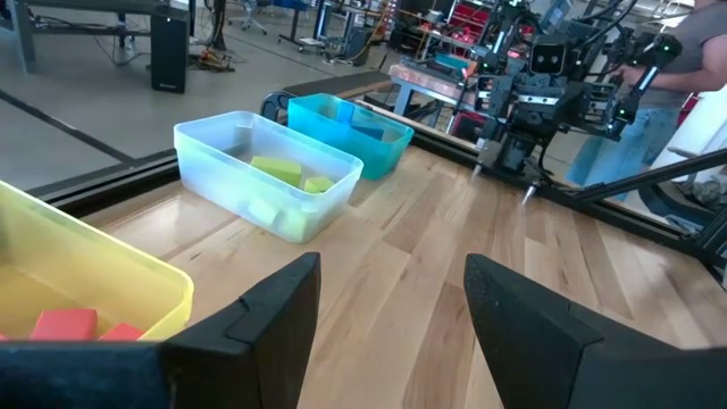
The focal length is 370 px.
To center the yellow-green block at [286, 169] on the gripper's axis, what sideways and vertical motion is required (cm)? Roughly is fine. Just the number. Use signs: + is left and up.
+11, -5
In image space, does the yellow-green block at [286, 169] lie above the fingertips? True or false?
true
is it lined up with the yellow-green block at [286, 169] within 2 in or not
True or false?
false
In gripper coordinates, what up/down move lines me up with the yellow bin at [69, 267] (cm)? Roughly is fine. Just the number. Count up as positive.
-7
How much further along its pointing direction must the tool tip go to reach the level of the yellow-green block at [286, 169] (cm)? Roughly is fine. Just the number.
34
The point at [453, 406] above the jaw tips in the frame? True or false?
false
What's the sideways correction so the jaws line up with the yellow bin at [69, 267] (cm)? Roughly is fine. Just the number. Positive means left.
+22
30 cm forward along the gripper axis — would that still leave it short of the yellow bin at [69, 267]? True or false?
false
